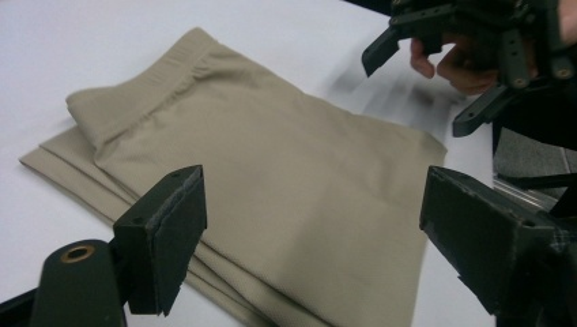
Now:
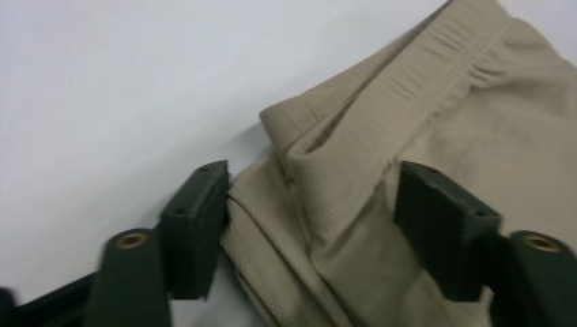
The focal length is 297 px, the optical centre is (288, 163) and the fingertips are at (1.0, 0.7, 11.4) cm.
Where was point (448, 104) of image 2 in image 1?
[183, 87]
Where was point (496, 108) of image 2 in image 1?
[213, 87]
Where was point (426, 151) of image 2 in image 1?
[174, 113]
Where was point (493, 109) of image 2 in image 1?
[212, 88]
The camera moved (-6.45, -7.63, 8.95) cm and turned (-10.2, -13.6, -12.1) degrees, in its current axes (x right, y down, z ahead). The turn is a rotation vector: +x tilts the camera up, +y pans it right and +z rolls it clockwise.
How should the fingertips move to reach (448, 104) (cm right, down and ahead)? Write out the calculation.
Same point in image 1: (183, 87)
Lens distortion: small
Without the rotation = (183, 87) rotated by (10.2, 13.6, 12.1) degrees = (277, 19)
Shift in x = 277 − 448 = -171 px
Pixels from centre = 277 − 288 = -11 px
Depth = (focal length × move right − pixels from centre × move ahead) / shift = (297 × (-6.45) − (-11) × 8.95) / (-171) = (-1915.65 − (-98.45)) / (-171) = -1817.2 / (-171) = 10.6 cm
Right of the camera = (x − centre x) × depth / focal length = (448 − 288) × 10.6 / 297 = 5.7 cm
Down from the camera = (y − centre y) × depth / focal length = (104 − 163) × 10.6 / 297 = -2.1 cm
Offset = (right, down, depth) − fingertips = (5.7, -2.1, 10.6) − (1.0, 0.7, 11.4) = (4.7, -2.8, -0.8) cm
Between the fingers? no
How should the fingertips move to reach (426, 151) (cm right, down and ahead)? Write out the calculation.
Same point in image 1: (174, 113)
Lens distortion: small
Without the rotation = (174, 113) rotated by (10.2, 13.6, 12.1) degrees = (264, 45)
Shift in x = 264 − 426 = -162 px
Pixels from centre = 264 − 288 = -24 px
Depth = (focal length × move right − pixels from centre × move ahead) / shift = (297 × (-6.45) − (-24) × 8.95) / (-162) = (-1915.65 − (-214.8)) / (-162) = -1700.85 / (-162) = 10.5 cm
Right of the camera = (x − centre x) × depth / focal length = (426 − 288) × 10.5 / 297 = 4.9 cm
Down from the camera = (y − centre y) × depth / focal length = (151 − 163) × 10.5 / 297 = -0.4 cm
Offset = (right, down, depth) − fingertips = (4.9, -0.4, 10.5) − (1.0, 0.7, 11.4) = (3.9, -1.1, -0.9) cm
Between the fingers? maybe
